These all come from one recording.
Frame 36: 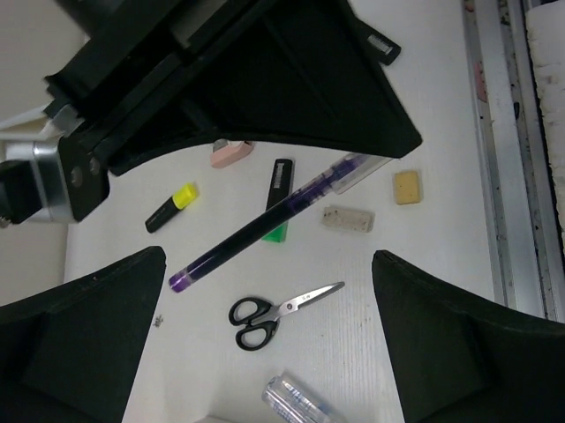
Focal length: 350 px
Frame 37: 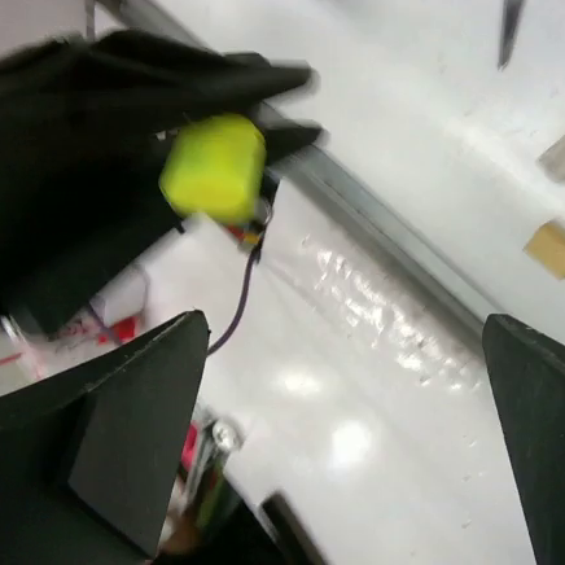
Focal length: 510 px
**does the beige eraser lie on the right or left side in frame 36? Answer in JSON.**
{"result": "right"}

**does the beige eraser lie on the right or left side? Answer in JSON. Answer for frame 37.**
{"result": "right"}

